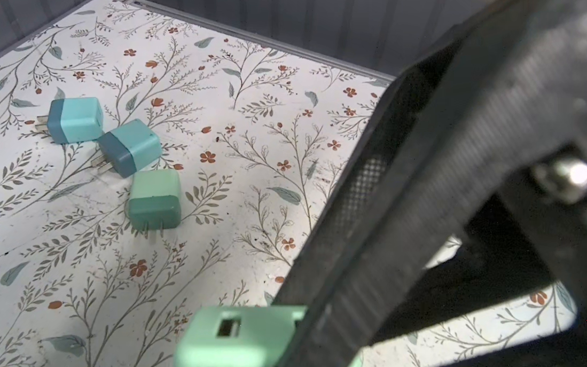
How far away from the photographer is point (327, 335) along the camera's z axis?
0.06 meters

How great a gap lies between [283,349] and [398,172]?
4.1 cm

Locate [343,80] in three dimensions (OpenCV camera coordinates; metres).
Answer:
(0.061, -0.122, 0.471)

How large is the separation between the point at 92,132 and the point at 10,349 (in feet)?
0.66

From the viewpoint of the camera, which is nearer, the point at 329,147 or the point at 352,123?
the point at 329,147

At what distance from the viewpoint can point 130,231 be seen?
30.7 cm

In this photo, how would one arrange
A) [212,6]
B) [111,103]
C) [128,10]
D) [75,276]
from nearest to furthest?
[75,276] → [111,103] → [128,10] → [212,6]

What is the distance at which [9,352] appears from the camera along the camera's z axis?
0.774 ft

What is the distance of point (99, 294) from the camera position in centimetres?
26.9

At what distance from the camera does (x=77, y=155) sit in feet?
1.16

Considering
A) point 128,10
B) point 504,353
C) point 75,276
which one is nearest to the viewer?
point 504,353

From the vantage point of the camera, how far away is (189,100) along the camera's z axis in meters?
0.42

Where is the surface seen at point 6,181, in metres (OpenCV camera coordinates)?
(-0.276, -0.001, 0.324)

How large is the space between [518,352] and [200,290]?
247mm

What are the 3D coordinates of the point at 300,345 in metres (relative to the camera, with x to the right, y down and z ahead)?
(0.001, 0.027, 0.064)

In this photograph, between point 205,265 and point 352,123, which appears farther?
point 352,123

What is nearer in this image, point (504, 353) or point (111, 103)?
point (504, 353)

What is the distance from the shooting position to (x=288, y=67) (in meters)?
0.48

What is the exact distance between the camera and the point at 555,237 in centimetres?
6.3

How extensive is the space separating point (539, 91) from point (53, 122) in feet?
1.31

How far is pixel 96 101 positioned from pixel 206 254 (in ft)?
0.67

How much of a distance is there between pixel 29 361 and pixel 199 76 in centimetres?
33.1

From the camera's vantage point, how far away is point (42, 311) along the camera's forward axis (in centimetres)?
25.6
